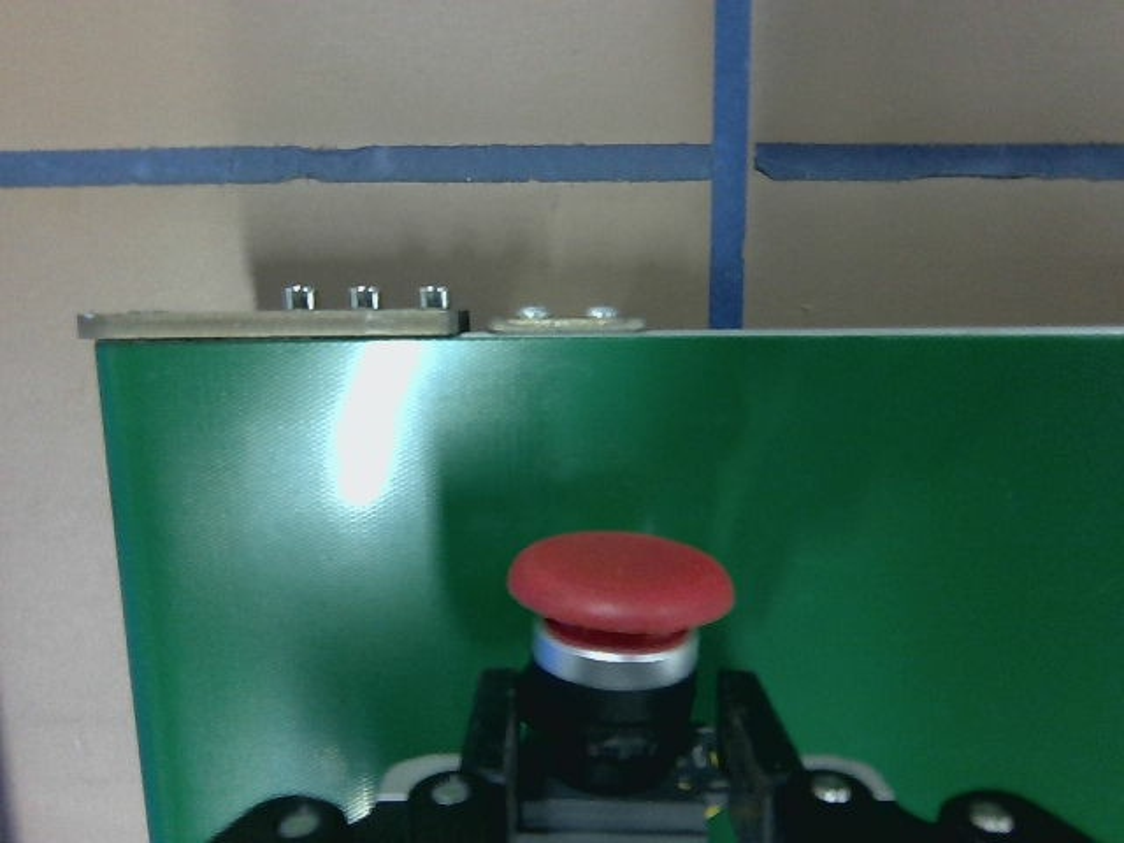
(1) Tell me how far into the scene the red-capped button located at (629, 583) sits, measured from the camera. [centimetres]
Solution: The camera is 14.4 centimetres from the red-capped button located at (629, 583).
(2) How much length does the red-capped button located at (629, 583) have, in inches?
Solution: It's 1.6 inches long.
